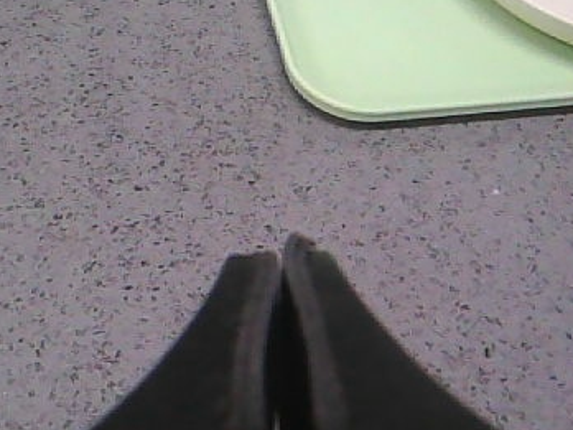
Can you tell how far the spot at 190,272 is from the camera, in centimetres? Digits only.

29.6

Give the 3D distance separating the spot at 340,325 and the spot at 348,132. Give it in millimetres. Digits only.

253

